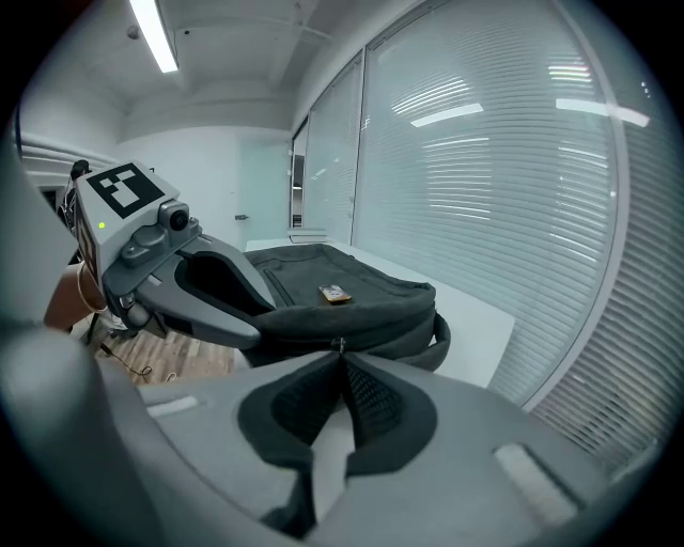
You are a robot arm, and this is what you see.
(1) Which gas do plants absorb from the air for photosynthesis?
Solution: Carbon dioxide
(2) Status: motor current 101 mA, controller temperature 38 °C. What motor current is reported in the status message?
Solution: The reported motor current is 101 mA.
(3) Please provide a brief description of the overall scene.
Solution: The photograph presents a wide-angle view of a white-walled room, with a gripper in the foreground and a second gripper device to the left. A dark fabric bag rests on a white surface with a small item on top of it. Glass panels with horizontal blinds line the right side.
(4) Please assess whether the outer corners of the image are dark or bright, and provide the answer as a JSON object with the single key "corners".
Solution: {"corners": "dark"}
(5) Tell me if the bag at (353, 294) is farther away than the spot at pixel (438, 182).
Solution: No.
(6) quick q: the spot at pixel (405, 279) farther from cam than the spot at pixel (242, 233)?
Solution: No.
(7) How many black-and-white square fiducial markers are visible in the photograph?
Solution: One marker
(8) The spot at pixel (267, 174) and the spot at pixel (405, 167): which of them is farther from the lens?
Solution: It's the spot at pixel (267, 174).
(9) What's the depth of the spot at pixel (247, 255) in this frame?
Solution: Close to 36.0 centimeters.
